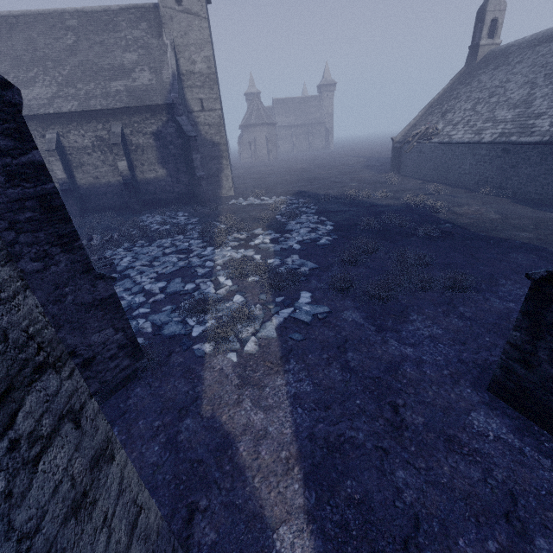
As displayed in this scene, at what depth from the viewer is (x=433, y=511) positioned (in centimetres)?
331

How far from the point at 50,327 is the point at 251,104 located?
240 feet

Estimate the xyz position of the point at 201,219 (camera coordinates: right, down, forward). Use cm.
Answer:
(-473, -364, 1752)

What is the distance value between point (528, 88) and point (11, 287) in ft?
82.6

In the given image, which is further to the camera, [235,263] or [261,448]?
[235,263]

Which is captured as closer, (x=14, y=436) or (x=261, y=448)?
(x=14, y=436)

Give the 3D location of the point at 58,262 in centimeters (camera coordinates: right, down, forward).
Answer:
(-332, -22, 421)

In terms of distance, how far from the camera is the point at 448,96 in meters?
23.8

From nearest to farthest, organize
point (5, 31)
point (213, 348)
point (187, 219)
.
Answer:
1. point (213, 348)
2. point (187, 219)
3. point (5, 31)

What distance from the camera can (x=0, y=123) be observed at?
11.2ft

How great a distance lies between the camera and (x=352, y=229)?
13.1 metres

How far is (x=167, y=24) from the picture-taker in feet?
62.1

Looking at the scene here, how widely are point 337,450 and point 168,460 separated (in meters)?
2.52

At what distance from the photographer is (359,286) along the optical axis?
7.80 meters

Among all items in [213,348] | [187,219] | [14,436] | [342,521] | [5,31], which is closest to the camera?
[14,436]

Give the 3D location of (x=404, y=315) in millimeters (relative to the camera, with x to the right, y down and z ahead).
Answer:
(3149, 965, 6785)

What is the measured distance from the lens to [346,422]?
4.42m

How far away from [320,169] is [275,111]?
4585 centimetres

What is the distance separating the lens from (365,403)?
4.70 meters

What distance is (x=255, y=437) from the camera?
4.34m

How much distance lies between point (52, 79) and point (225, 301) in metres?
22.2

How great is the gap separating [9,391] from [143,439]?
3900 mm

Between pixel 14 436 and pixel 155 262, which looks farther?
pixel 155 262
